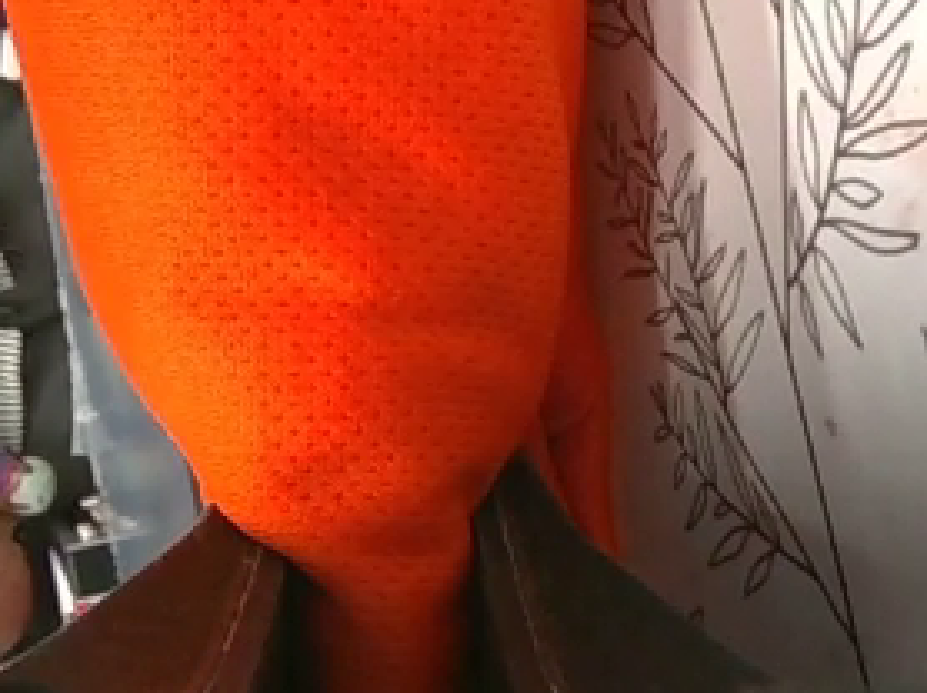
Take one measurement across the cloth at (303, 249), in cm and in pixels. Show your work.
Physical size ≈ 4.2 cm
Endpoints: (92, 292), (573, 196)
Apparent size = √((573 - 92)² + (292 - 196)²) = 490 px
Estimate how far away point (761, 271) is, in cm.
11.0
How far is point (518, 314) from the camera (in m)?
0.110
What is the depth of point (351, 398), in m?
0.103
